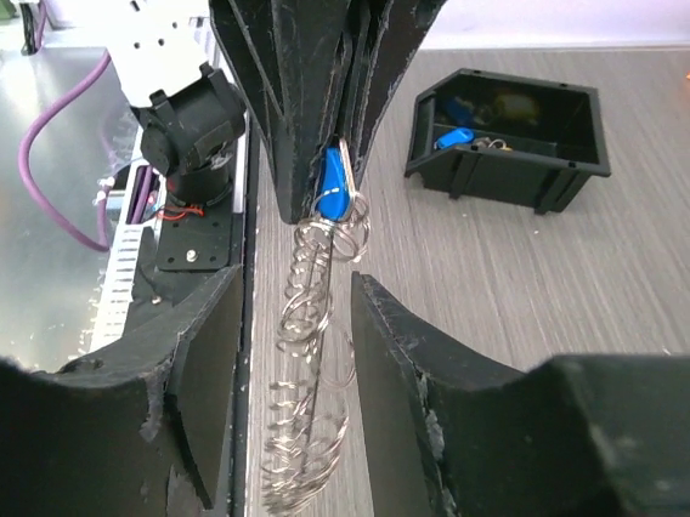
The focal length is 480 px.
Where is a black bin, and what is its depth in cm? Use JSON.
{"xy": [550, 146], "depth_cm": 54.2}
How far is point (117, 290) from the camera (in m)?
0.45
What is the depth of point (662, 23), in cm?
70.1
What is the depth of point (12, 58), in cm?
62.9
